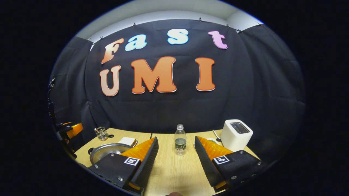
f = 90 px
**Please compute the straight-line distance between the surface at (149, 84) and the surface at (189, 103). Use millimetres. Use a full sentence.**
Measured in 3D, the distance from the surface at (149, 84) to the surface at (189, 103) is 326mm.

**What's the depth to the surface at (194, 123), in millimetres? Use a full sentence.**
The camera sees the surface at (194, 123) at a depth of 675mm.

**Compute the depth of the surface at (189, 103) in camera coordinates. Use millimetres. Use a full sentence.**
The estimated depth of the surface at (189, 103) from the camera is 634mm.

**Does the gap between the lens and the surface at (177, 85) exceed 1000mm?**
No.

